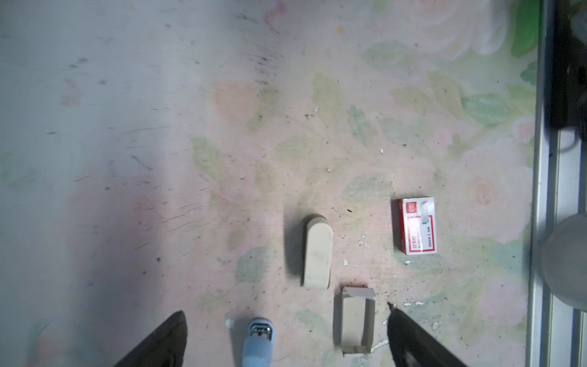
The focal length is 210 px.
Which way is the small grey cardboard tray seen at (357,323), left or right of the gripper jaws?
right
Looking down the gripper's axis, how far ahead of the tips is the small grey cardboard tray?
about 7.5 cm
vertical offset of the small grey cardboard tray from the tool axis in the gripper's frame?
down 11.4 cm
